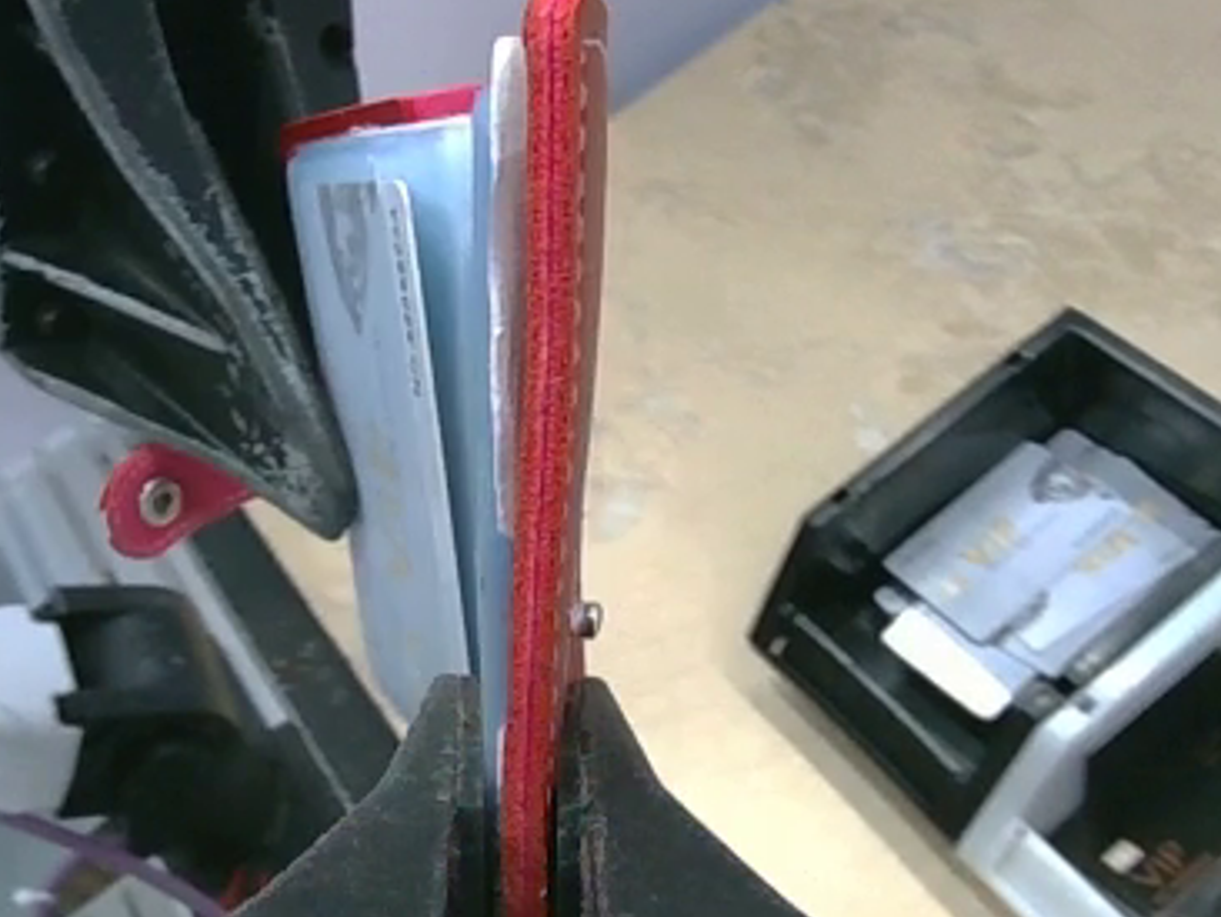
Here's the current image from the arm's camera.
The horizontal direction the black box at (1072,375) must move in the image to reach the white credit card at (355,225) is left.
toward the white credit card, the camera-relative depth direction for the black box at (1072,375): closer
